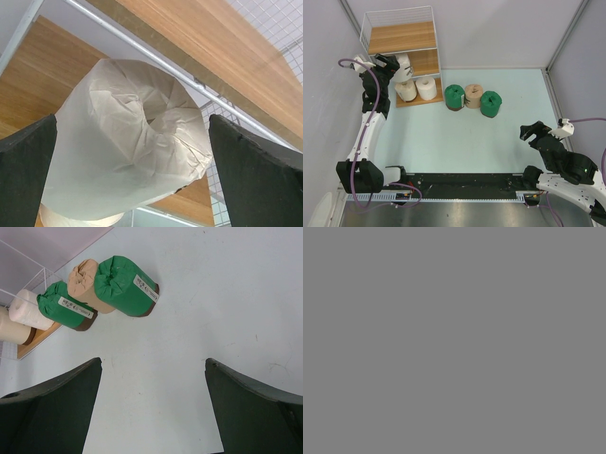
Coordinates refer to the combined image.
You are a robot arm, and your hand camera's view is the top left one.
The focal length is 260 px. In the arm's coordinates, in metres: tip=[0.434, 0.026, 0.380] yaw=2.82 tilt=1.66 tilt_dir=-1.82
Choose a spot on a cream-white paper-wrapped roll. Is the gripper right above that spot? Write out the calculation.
Cream-white paper-wrapped roll: at (126, 136)
Spot straight below the gripper: (120, 130)
Error right in the image ≈ 0.004 m
Error up in the image ≈ -0.002 m
Image right, in the arm's axes = (cos(yaw), sin(yaw)) = (cos(2.82), sin(2.82)) = (-0.949, 0.316)
Image up, in the arm's axes = (-sin(yaw), cos(yaw)) = (-0.316, -0.949)
Move = error right × image right + error up × image up = 0.004 × (-0.949, 0.316) + (-0.002) × (-0.316, -0.949) = (-0.003, 0.003) m
Goal = tip + move = (0.434, 0.026) + (-0.003, 0.003) = (0.431, 0.029) m
Distance to move = √((-0.003)² + 0.003²) = 0.004 m
Lined up (within 0.02 m)? 0.004 < 0.02, so yes
